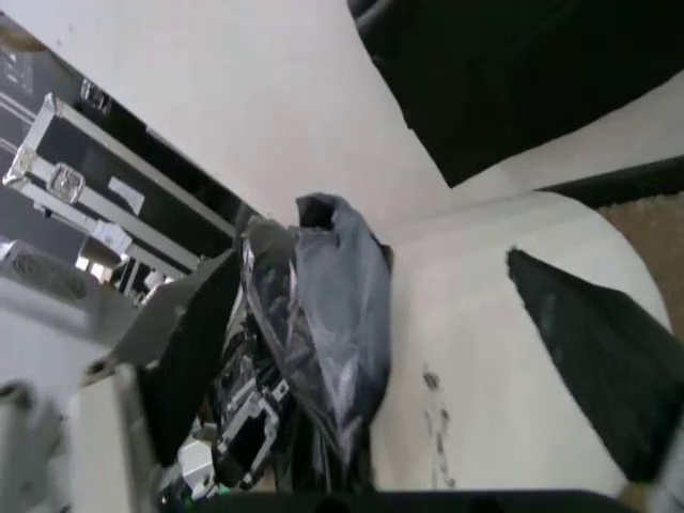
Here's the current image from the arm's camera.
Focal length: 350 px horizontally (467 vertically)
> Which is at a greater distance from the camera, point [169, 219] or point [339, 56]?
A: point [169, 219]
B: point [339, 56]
A
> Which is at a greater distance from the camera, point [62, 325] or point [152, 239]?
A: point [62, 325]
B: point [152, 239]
A
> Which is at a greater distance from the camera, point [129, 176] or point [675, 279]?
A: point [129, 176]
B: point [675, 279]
A
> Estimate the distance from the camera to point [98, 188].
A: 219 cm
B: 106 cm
B
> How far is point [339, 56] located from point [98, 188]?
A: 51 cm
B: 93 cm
B
